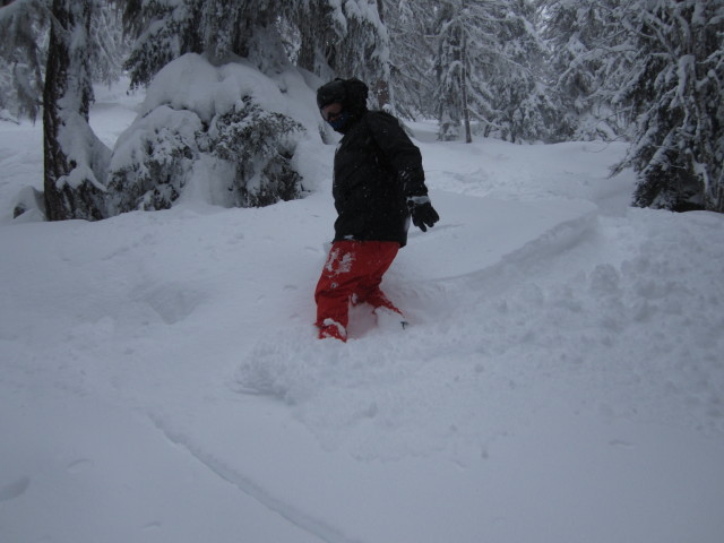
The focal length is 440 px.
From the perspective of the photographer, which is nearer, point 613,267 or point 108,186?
point 613,267

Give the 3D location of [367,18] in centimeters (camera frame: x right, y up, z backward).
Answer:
(8, 378, -659)

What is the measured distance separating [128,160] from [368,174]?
3892 mm

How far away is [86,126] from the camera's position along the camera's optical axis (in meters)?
6.98

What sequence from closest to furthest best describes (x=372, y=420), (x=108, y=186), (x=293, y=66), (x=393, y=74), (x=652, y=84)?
(x=372, y=420)
(x=108, y=186)
(x=293, y=66)
(x=652, y=84)
(x=393, y=74)

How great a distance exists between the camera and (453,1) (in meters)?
16.8

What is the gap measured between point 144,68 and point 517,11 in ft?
63.2

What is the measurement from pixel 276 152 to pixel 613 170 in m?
8.37

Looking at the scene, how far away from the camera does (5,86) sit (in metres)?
25.0

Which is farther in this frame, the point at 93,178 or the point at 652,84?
the point at 652,84

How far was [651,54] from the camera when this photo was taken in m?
8.60

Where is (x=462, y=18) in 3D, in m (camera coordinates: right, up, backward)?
(3.97, 10.02, -17.47)

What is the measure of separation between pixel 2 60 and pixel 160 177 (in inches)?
155

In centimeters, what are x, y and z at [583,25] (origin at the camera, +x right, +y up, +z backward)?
(891, 991, -1775)

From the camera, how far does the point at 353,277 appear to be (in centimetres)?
306

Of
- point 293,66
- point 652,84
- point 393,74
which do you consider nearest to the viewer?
point 293,66

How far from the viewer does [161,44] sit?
6566 millimetres

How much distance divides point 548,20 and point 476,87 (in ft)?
20.2

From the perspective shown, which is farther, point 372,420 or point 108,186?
point 108,186

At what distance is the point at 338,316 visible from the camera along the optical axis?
2.99 m

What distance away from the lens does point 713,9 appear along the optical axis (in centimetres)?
743

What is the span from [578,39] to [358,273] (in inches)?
866

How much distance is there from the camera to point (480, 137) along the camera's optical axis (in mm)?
20688
